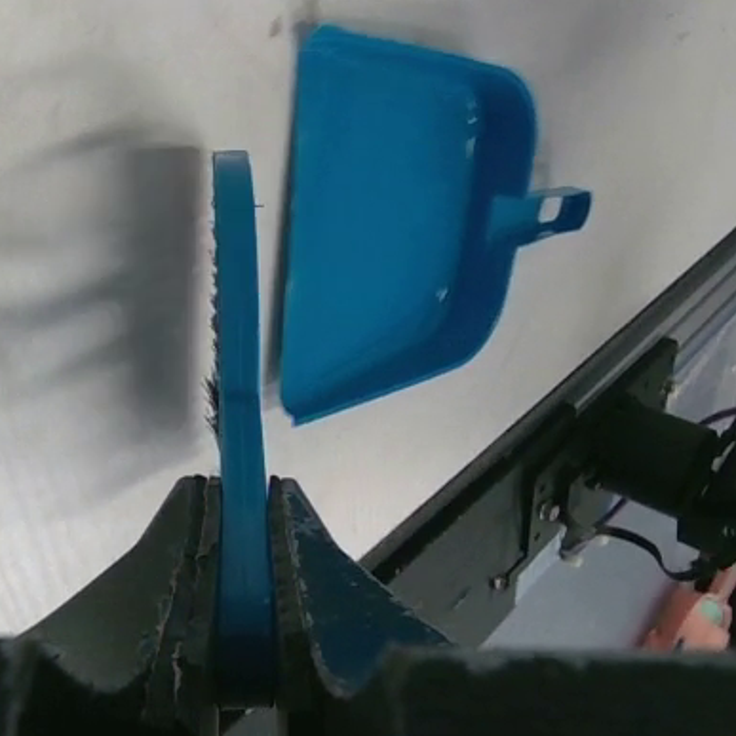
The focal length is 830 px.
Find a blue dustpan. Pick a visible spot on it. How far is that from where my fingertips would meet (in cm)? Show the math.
Where the fingertips would meet: pixel (265, 490), depth ~ 14.9 cm
Blue dustpan: pixel (415, 204), depth ~ 31.7 cm
Ahead = object depth - fingertip depth = 31.7 - 14.9 = 16.8 cm
Right of the fingertips ~ 5.5 cm
Down from the fingertips ~ -8.9 cm
Straight-line distance = sqrt(ahead**2 + right**2 + down**2) = sqrt(16.8**2 + 5.5**2 + (-8.9)**2) = 19.8 cm
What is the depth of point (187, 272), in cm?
24.6
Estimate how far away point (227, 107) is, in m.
0.236
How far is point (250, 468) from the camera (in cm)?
12.5
